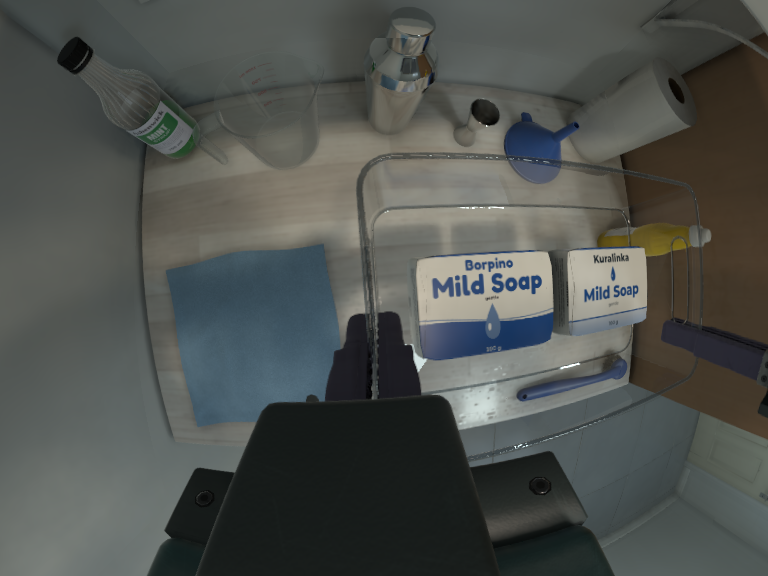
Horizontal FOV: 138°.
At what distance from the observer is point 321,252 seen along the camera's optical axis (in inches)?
17.30

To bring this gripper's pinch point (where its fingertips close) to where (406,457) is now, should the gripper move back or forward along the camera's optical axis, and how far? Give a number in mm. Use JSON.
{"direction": "back", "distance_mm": 131}

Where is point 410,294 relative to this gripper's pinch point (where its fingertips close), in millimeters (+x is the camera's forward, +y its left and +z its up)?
(29, -21, 17)

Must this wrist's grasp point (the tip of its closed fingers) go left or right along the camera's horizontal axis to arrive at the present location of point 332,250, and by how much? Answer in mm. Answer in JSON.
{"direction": "left", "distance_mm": 68}

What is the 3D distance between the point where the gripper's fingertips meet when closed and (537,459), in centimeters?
12.0

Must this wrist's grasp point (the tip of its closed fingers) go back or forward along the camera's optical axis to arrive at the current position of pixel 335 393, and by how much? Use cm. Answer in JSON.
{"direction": "back", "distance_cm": 6.7}

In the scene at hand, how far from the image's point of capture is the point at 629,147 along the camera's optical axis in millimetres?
377

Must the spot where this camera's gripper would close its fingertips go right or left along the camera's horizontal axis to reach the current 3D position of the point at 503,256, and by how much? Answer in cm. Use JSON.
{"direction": "right", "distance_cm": 7.6}

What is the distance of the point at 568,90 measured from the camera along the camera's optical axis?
43.5 centimetres

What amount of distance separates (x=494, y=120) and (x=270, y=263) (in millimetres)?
375

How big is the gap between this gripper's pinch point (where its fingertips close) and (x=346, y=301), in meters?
0.288

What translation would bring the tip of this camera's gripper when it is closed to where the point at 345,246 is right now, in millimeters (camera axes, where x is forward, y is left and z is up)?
(280, 50, 80)

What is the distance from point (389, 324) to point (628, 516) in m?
3.202

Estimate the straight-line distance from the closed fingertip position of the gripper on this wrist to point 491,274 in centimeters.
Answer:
7.5

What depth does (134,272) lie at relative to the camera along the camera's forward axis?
40.5 centimetres

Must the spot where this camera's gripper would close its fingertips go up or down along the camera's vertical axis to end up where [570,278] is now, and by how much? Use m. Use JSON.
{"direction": "up", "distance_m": 0.027}

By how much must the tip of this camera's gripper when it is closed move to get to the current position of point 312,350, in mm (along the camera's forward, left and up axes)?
(279, 99, -70)

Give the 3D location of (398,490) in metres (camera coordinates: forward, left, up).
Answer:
(0.031, -0.002, -0.023)

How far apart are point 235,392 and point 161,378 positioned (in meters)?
0.144

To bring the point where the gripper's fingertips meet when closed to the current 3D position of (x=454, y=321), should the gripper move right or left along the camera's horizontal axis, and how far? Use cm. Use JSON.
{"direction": "right", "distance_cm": 4.5}
